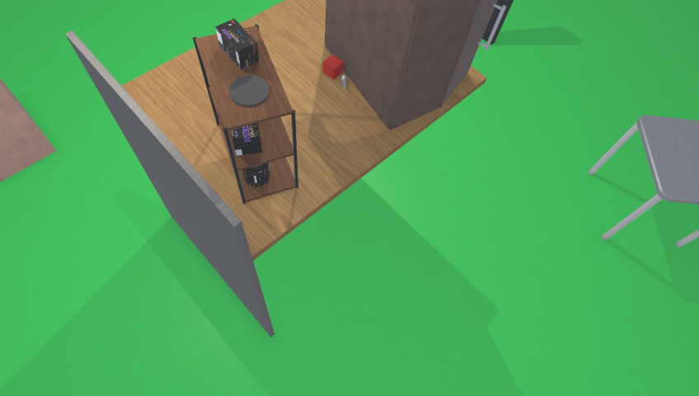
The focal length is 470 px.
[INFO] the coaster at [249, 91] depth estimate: 1.1 m
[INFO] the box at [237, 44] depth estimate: 1.1 m
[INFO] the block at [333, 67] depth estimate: 1.5 m
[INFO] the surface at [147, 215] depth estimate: 2.2 m
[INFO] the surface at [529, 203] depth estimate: 2.4 m
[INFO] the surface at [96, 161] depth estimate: 2.3 m
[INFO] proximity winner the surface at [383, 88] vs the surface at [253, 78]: the surface at [253, 78]
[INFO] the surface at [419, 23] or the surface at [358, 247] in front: the surface at [419, 23]
